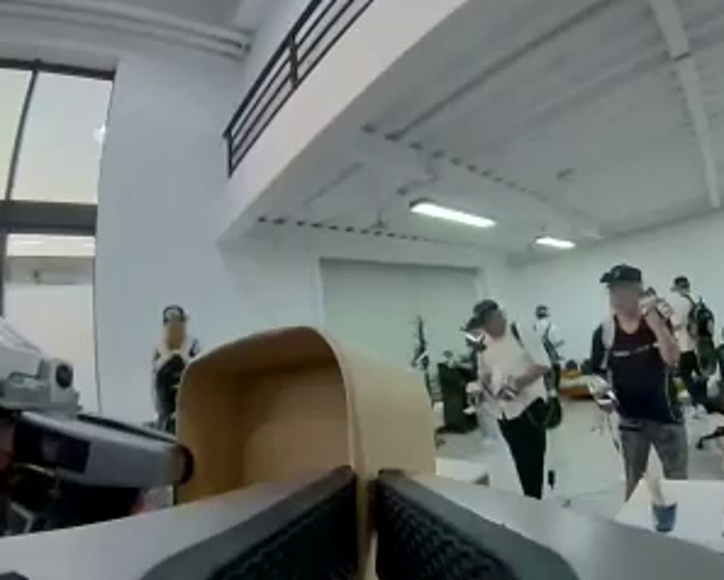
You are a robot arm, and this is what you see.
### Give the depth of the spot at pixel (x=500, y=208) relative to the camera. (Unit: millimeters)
4122 millimeters from the camera.

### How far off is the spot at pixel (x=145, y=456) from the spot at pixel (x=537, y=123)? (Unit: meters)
My estimate is 3.100 meters.

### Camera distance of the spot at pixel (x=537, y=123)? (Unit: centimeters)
Approximately 253.8 centimeters.

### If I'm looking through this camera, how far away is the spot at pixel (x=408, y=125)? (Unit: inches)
98.5 inches, roughly.

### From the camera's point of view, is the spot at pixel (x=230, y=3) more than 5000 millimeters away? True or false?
false

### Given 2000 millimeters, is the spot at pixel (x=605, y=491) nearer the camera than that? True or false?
false

